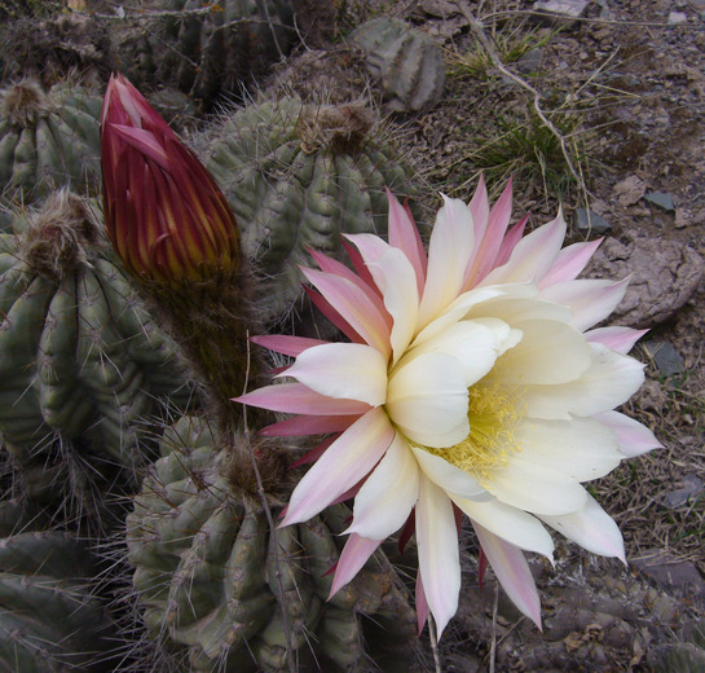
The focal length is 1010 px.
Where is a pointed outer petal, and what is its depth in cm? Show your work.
Position in the image: (437, 551)
Edges: (430, 480), (440, 636)
Apparent size = √((440 - 430)² + (636 - 480)²) = 156 px
Real size ≈ 4.4 cm
Distance from the camera = focal length · real size / apparent size = 1010 · 4.4 / 156 = 28.5 cm
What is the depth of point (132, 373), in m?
0.37
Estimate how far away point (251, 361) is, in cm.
33.7
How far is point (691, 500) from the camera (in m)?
0.47
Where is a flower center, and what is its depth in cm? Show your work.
Position in the image: (487, 432)
Edges: (467, 473), (510, 388)
Apparent size = √((510 - 467)² + (473 - 388)²) = 95 px
Real size ≈ 3.0 cm
Distance from the camera = focal length · real size / apparent size = 1010 · 3.0 / 95 = 31.9 cm
